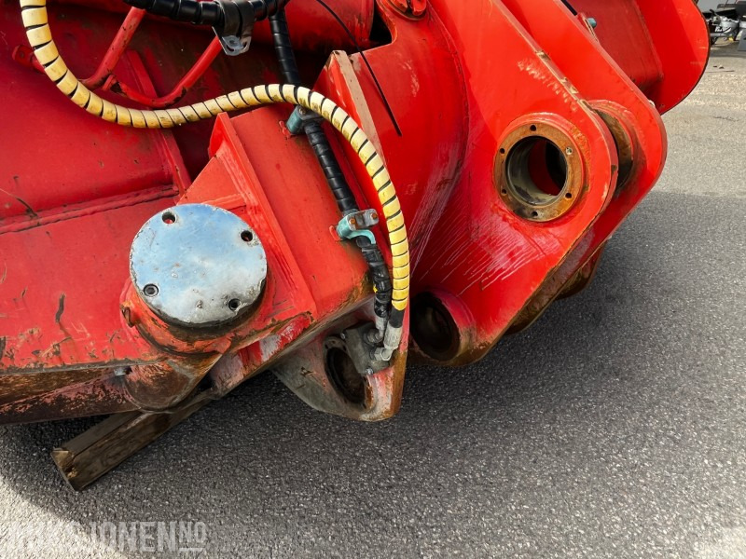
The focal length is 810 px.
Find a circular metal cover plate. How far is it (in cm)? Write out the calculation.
Location: (198, 265)
Opposite edges: (130, 252), (264, 279)
Apparent size = √((264 - 130)² + (279 - 252)²) = 137 px
True size ≈ 18.3 cm
Distance from the camera = focal length · true size / apparent size = 810 · 18.3 / 137 = 108.2 cm
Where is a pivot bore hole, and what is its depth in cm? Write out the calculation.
Location: (536, 170)
Opposite edges: (527, 138), (545, 203)
Apparent size = √((545 - 527)² + (203 - 138)²) = 67 px
True size ≈ 12.4 cm
Distance from the camera = focal length · true size / apparent size = 810 · 12.4 / 67 = 149.9 cm
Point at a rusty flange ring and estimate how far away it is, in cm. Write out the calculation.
Location: (521, 177)
Opposite edges: (527, 121), (546, 221)
Apparent size = √((546 - 527)² + (221 - 121)²) = 102 px
True size ≈ 16.9 cm
Distance from the camera = focal length · true size / apparent size = 810 · 16.9 / 102 = 134.2 cm
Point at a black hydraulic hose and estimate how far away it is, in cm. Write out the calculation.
Location: (331, 165)
Opposite edges: (269, 17), (387, 316)
Apparent size = √((387 - 269)² + (316 - 17)²) = 321 px
True size ≈ 48.6 cm
Distance from the camera = focal length · true size / apparent size = 810 · 48.6 / 321 = 122.6 cm
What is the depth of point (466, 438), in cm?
152.3
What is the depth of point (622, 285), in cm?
198.7
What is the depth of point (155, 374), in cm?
125.1
